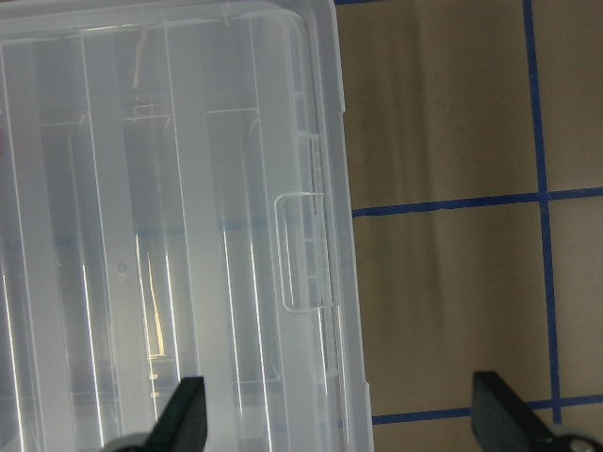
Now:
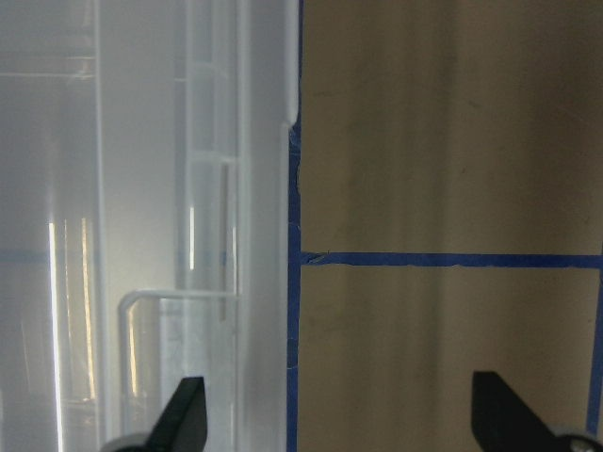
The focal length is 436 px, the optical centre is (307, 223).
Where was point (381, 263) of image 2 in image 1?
[392, 212]
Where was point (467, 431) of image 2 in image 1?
[465, 322]
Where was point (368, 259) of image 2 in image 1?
[383, 211]
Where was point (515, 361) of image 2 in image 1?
[491, 270]
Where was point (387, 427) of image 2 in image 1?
[409, 324]
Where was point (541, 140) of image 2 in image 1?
[486, 121]
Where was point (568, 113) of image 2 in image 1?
[502, 102]
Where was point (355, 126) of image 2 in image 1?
[365, 126]
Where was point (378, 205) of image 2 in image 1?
[385, 175]
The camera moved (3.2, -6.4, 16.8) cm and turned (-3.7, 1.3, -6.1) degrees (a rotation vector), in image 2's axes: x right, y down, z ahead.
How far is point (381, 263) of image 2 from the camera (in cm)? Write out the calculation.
Match in image 1: (392, 212)
Lens distortion: small
Without the rotation = (392, 212) rotated by (3.7, -1.3, 6.1) degrees = (384, 192)
Shift in y = 192 - 263 = -71 px
Pixels from centre = 192 - 223 = -31 px
Depth = (focal length * move down - pixels from centre * move ahead) / shift = (436 * (-6.4) - (-31) * 16.8) / (-71) = (-2790.4 - (-520.8)) / (-71) = -2269.6 / (-71) = 32.0 cm
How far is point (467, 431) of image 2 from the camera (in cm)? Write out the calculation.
Match in image 1: (465, 322)
Lens distortion: small
Without the rotation = (465, 322) rotated by (3.7, -1.3, 6.1) degrees = (442, 307)
Shift in y = 307 - 431 = -124 px
Pixels from centre = 307 - 223 = 84 px
Depth = (focal length * move down - pixels from centre * move ahead) / shift = (436 * (-6.4) - 84 * 16.8) / (-124) = (-2790.4 - 1411.2) / (-124) = -4201.6 / (-124) = 33.9 cm
